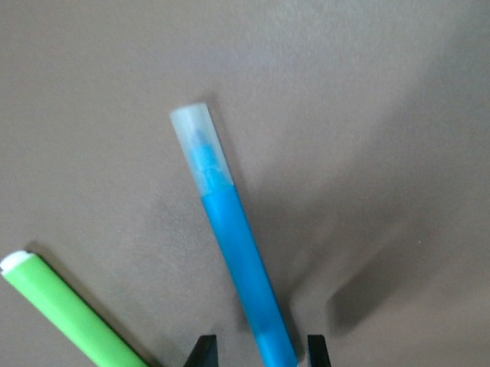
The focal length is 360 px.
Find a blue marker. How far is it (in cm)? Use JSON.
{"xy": [191, 120], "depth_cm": 14.0}
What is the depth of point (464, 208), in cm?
15.1
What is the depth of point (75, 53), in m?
0.14
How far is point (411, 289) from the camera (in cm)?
16.3
